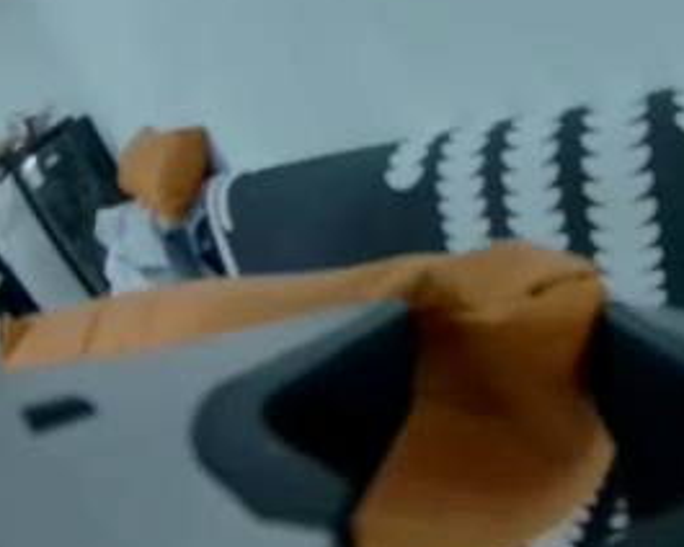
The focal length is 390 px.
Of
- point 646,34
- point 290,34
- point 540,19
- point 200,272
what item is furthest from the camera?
point 200,272

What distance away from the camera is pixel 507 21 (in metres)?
0.229

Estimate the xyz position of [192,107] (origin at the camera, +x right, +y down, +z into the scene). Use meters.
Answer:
(-0.302, -0.290, 0.731)

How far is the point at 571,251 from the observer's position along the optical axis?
251 mm

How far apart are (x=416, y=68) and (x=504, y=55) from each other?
94 mm

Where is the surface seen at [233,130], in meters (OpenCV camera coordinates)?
(-0.194, -0.227, 0.664)

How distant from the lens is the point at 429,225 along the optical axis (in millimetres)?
352

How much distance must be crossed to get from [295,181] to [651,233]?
1.446 ft

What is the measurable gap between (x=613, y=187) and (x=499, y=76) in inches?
5.37

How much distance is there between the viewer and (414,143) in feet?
1.182

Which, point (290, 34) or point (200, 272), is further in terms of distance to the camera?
point (200, 272)

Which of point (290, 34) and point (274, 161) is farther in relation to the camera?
point (274, 161)

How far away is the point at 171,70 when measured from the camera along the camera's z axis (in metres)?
0.704

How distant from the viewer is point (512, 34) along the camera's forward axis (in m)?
0.234

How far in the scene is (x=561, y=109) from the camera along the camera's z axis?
24.4 cm

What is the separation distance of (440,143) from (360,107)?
12.7 centimetres

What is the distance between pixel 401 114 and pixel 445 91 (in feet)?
0.218

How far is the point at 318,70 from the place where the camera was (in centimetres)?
41.8

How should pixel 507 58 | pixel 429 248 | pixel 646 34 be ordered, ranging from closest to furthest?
pixel 646 34 < pixel 507 58 < pixel 429 248

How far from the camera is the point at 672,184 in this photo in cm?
17.7

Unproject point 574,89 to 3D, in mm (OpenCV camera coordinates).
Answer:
(169, -131, 230)

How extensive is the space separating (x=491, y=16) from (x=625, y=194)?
0.565ft

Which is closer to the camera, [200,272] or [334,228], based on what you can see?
[334,228]
